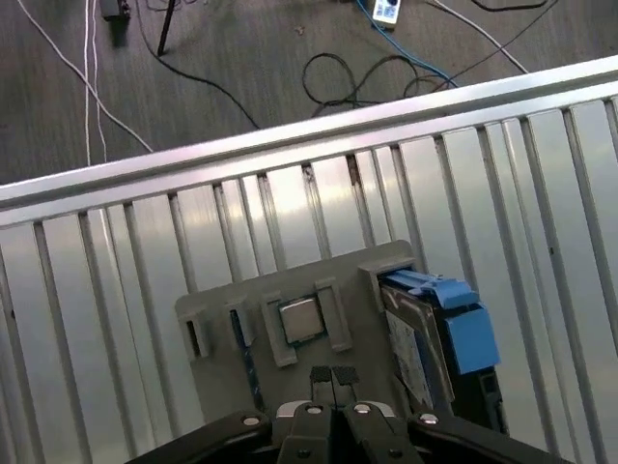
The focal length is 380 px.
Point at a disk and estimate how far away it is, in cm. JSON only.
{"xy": [425, 344], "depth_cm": 20.3}
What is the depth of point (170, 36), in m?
1.190
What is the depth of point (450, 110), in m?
0.342
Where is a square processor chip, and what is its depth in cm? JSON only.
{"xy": [296, 317], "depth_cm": 31.4}
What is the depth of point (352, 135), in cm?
34.5
